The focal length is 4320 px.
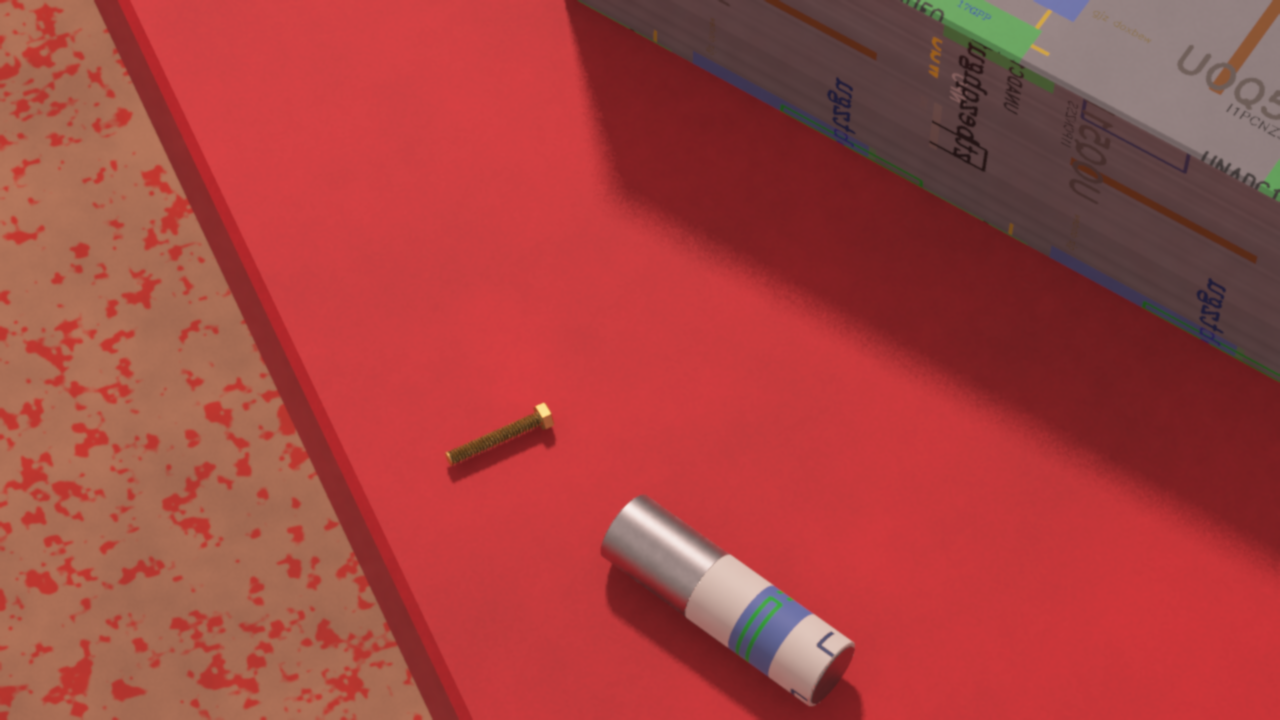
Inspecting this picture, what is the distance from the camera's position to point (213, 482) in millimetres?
1893

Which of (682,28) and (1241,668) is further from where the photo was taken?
(682,28)

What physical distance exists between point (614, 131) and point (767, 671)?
0.424 feet

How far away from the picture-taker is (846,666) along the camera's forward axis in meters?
0.80

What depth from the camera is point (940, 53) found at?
82.3 cm

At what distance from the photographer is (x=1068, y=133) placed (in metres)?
0.82

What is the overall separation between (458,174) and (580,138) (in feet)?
0.09

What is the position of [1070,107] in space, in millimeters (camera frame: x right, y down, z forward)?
(81, -47, 811)

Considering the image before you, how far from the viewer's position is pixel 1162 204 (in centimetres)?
81.8

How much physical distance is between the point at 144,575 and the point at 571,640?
107.9 cm

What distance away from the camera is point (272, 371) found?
34.09 inches

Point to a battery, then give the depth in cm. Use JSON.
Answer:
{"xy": [727, 599], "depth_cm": 79.8}

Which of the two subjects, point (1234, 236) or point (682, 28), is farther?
point (682, 28)

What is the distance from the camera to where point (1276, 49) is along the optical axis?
0.81 m

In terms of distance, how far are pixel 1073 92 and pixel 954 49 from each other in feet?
0.09

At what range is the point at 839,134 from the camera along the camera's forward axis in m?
0.86

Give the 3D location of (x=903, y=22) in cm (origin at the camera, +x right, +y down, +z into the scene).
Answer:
(5.0, -6.4, 82.3)
